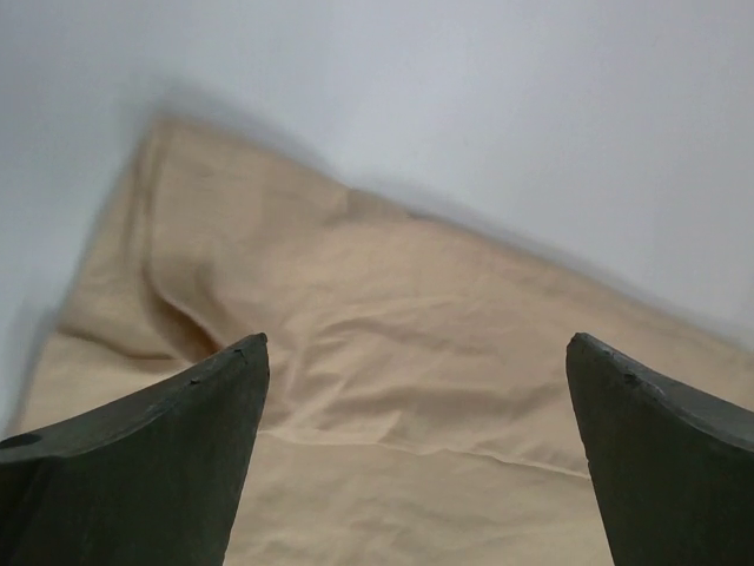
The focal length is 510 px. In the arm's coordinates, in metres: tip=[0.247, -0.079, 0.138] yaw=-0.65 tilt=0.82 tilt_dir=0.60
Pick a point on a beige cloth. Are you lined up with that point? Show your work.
Beige cloth: pixel (390, 284)
Spot straight below the gripper: (339, 294)
Error right in the image ≈ 0.028 m
Error up in the image ≈ 0.004 m
Image right, in the arm's axes = (cos(yaw), sin(yaw)) = (cos(-0.65), sin(-0.65)) = (0.796, -0.605)
Image up, in the arm's axes = (-sin(yaw), cos(yaw)) = (0.605, 0.796)
Move = error right * image right + error up * image up = 0.028 * (0.796, -0.605) + 0.004 * (0.605, 0.796) = (0.025, -0.014) m
Goal = tip + move = (0.247, -0.079) + (0.025, -0.014) = (0.272, -0.093) m
Length of the move = sqrt(0.025^2 + (-0.014)^2) = 0.029 m
Lined up (within 0.02 m)? 0.029 >= 0.02, so no
